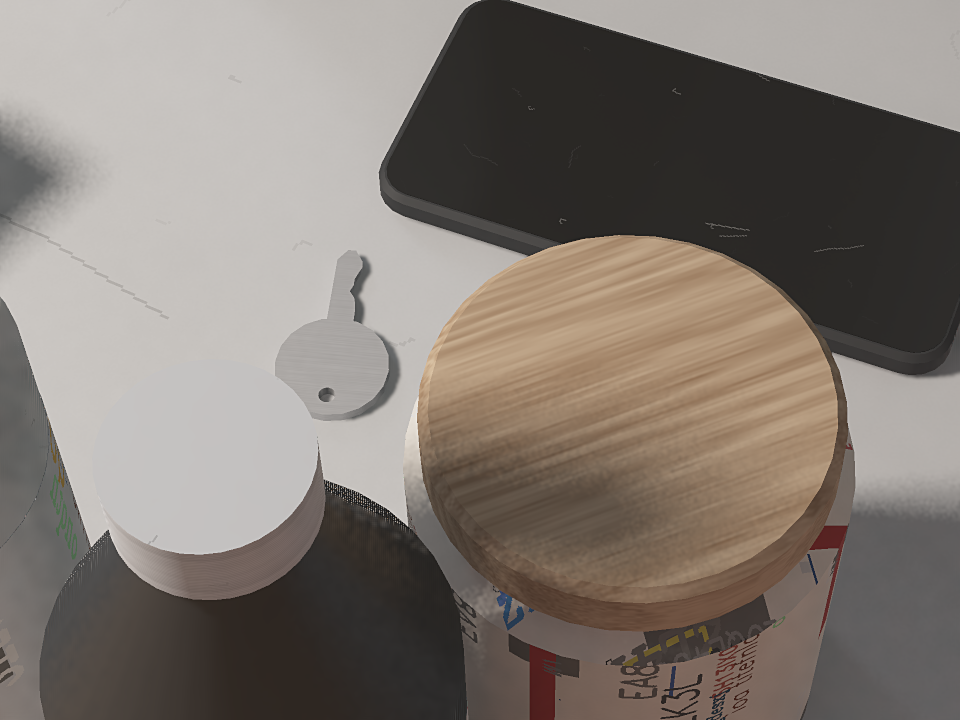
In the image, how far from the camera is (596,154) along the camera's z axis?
1.918 ft

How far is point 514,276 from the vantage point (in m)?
0.44

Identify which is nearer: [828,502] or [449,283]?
[828,502]

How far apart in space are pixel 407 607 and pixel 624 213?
9.34 inches

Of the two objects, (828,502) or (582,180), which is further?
(582,180)

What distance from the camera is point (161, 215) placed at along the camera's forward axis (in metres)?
0.59

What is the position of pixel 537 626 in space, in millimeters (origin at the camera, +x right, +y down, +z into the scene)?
(10, 47, 423)

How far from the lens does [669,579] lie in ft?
1.34

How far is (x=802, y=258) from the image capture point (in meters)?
0.57

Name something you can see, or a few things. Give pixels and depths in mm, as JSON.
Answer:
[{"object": "key", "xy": [336, 354], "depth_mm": 561}]

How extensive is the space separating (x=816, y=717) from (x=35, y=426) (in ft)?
0.63

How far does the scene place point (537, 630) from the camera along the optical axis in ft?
1.39

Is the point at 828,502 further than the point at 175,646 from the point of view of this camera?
Yes

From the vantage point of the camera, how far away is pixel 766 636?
1.403 ft

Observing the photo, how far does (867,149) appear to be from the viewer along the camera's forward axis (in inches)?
22.98

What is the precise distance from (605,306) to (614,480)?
3.7 cm

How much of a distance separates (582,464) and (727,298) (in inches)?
1.75

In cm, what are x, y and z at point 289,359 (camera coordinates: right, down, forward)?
(-4.5, 0.0, 56.0)
